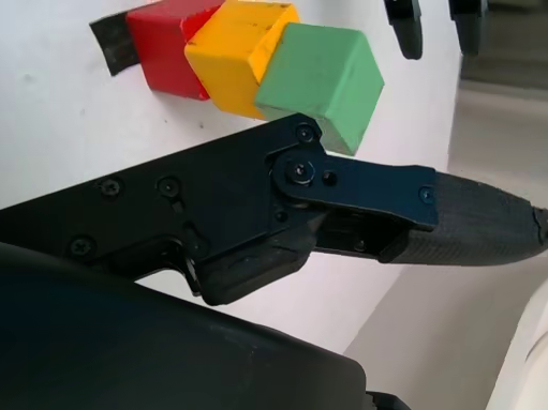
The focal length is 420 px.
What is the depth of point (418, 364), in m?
1.05
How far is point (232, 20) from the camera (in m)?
0.23
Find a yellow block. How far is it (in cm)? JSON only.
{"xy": [230, 52], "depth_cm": 22.0}
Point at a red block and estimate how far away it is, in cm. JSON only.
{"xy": [163, 26], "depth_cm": 23.6}
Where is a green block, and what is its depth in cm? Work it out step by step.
Location: (322, 75)
Edges: (271, 59), (376, 104)
Span in the image = √((376 − 271)² + (104 − 59)²) = 114 px
True span ≈ 6.2 cm
Depth = focal length × true span ÷ span in the image = 420 × 6.2 ÷ 114 = 22.8 cm
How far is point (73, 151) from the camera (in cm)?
25.1
